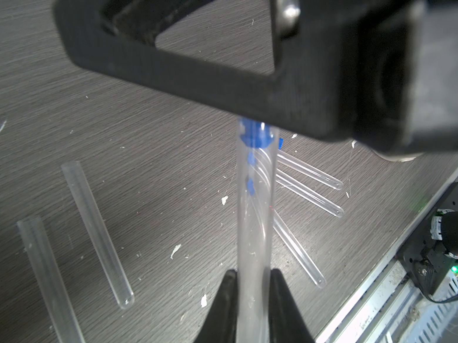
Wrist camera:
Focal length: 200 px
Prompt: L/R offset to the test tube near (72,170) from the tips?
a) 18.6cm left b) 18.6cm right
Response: a

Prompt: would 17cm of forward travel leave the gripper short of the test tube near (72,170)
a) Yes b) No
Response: b

